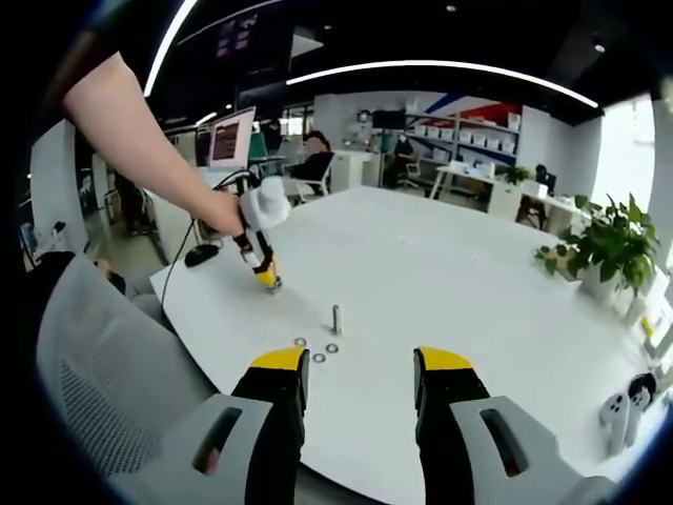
Operator: How far away from the viewer does the point at [335, 215] sit?
Robot: 0.82 m
Operator: Order the point at [502, 120] and the upright stud seen at [335, 318] by distance to the camera: which is closest?
Robot: the upright stud seen at [335, 318]
Operator: Is the point at [387, 362] farther from the camera than the point at [413, 115], or is it the other way around?
Robot: the point at [413, 115]
Operator: Is the point at [345, 156] nearer to the point the photo was taken from than the point at [384, 181]?
Robot: yes
Operator: How far away from the viewer does the point at [417, 103] sit?
Robot: 4.46 m
Operator: Q: distance between the point at [417, 103] and the upright stud seen at [335, 318]?
Robot: 5.83 m
Operator: How distant is the point at [413, 115] from the point at [502, 120]?
Robot: 2.21 m
